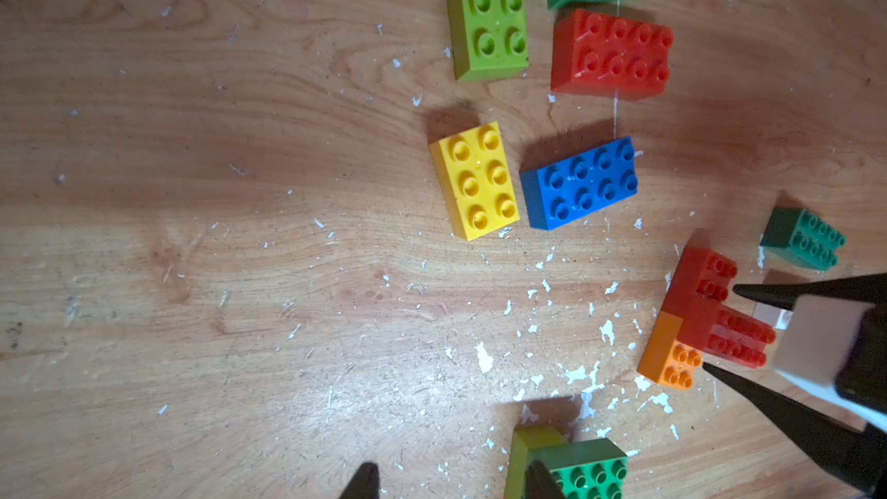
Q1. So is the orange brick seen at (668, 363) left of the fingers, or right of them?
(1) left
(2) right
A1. 2

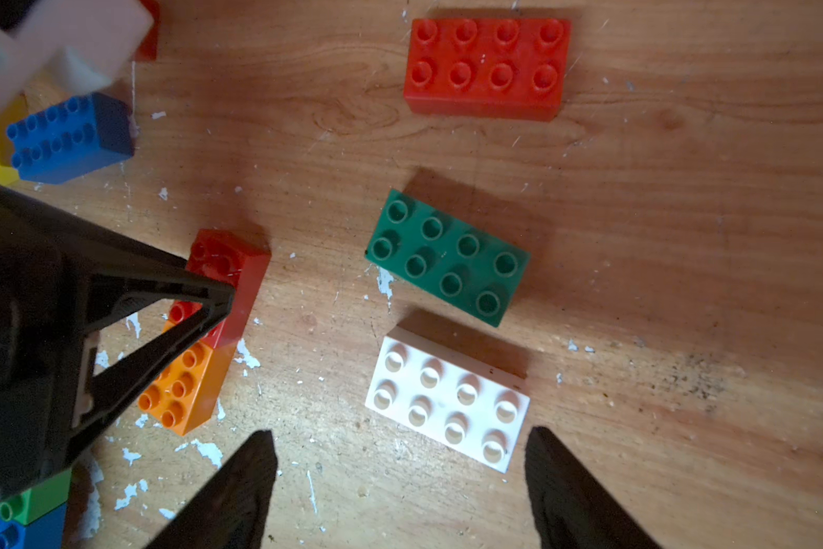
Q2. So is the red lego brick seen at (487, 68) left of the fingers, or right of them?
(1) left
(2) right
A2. 2

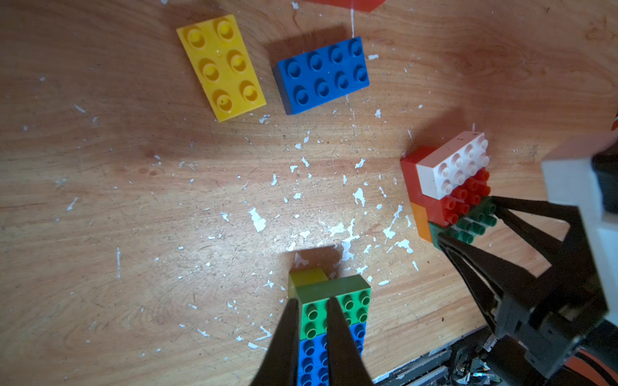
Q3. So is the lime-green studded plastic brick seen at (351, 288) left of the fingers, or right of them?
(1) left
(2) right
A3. 2

